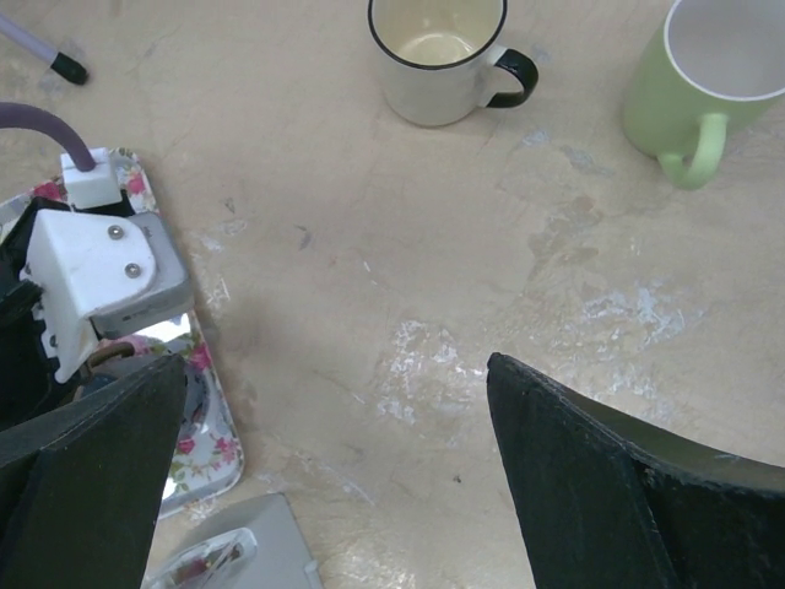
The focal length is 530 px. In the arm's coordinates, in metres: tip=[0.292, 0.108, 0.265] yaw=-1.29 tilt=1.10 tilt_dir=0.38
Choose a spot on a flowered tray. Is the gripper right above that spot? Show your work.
Flowered tray: pixel (207, 457)
Where the gripper would land: (397, 430)
Offset right in the image ≈ -0.143 m
Offset up in the image ≈ -0.019 m
Image right, in the arm's axes = (cos(yaw), sin(yaw)) = (cos(-1.29), sin(-1.29)) = (0.277, -0.961)
Image up, in the arm's axes = (-sin(yaw), cos(yaw)) = (0.961, 0.277)
Move = offset right * image right + offset up * image up = -0.143 * (0.277, -0.961) + (-0.019) * (0.961, 0.277) = (-0.058, 0.132) m
Target = tip + move = (0.292, 0.108) + (-0.058, 0.132) = (0.234, 0.240) m
Length of the move = sqrt((-0.058)^2 + 0.132^2) = 0.144 m
Lined up (within 0.02 m)? 0.144 >= 0.02, so no
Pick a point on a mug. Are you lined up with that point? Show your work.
Mug: pixel (434, 36)
Where the gripper would land: (397, 430)
Offset right in the image ≈ 0.042 m
Offset up in the image ≈ 0.311 m
Image right, in the arm's axes = (cos(yaw), sin(yaw)) = (cos(-1.29), sin(-1.29)) = (0.277, -0.961)
Image up, in the arm's axes = (-sin(yaw), cos(yaw)) = (0.961, 0.277)
Move = offset right * image right + offset up * image up = 0.042 * (0.277, -0.961) + 0.311 * (0.961, 0.277) = (0.311, 0.046) m
Target = tip + move = (0.292, 0.108) + (0.311, 0.046) = (0.603, 0.154) m
Length of the move = sqrt(0.311^2 + 0.046^2) = 0.314 m
Lined up (within 0.02 m)? 0.314 >= 0.02, so no
